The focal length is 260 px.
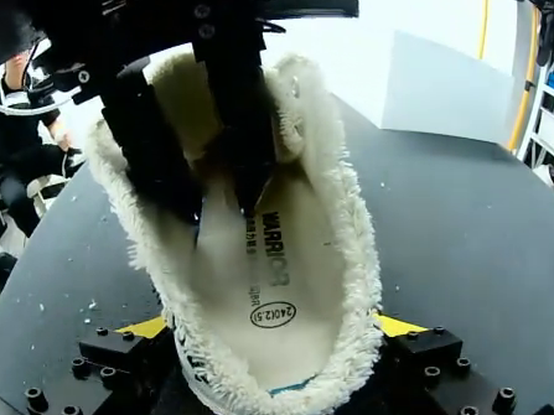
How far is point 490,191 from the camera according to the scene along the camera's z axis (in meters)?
0.217

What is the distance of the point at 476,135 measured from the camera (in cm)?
34.6

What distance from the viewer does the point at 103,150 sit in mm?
98

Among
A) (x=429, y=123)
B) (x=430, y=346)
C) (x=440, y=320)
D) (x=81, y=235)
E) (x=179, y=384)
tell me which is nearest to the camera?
(x=430, y=346)

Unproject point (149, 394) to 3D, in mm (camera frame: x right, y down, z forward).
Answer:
(-44, 64, 65)

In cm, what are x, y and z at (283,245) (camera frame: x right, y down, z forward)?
(0.3, 1.7, 11.6)

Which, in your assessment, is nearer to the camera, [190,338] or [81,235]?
[190,338]

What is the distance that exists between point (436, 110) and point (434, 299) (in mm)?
310

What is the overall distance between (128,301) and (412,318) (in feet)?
0.495

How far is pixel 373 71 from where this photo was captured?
313mm

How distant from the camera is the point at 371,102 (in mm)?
337

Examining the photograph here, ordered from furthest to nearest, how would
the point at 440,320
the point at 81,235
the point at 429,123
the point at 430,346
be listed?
1. the point at 429,123
2. the point at 81,235
3. the point at 440,320
4. the point at 430,346

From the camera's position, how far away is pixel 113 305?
4.53 inches

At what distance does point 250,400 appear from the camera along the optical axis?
0.063m

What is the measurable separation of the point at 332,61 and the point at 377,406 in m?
0.522

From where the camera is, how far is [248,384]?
0.220ft

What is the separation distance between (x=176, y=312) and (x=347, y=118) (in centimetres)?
34.7

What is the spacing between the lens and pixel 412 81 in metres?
0.285

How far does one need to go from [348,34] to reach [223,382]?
1.536 feet

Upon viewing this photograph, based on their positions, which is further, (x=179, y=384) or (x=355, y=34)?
(x=355, y=34)

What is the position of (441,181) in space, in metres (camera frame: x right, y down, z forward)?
(0.164, -0.028, 0.223)

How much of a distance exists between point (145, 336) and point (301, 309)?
5.9cm

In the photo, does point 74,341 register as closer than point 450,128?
Yes
